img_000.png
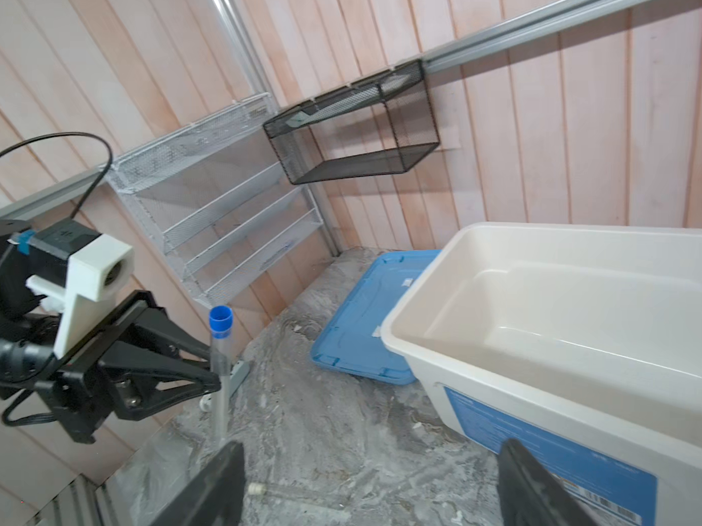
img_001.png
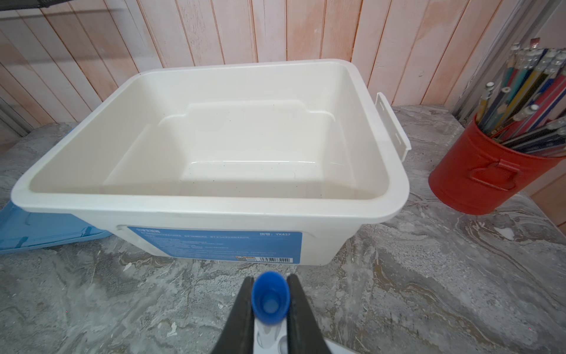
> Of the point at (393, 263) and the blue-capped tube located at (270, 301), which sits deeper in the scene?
The farther one is the point at (393, 263).
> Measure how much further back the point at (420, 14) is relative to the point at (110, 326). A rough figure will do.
It's 120 millimeters deeper.
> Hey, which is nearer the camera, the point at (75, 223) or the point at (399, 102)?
The point at (75, 223), by the look of it.
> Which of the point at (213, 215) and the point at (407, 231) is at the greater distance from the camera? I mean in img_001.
Farther: the point at (407, 231)
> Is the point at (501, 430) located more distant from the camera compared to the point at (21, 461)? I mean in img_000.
No
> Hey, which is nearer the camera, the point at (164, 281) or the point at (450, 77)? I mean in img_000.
The point at (450, 77), it seems.
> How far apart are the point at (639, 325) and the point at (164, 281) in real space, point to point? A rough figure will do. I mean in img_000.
About 839 millimeters, straight-line.
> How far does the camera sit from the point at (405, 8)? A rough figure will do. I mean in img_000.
Depth: 549 millimeters.
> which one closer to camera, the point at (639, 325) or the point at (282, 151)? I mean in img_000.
I'd say the point at (639, 325).
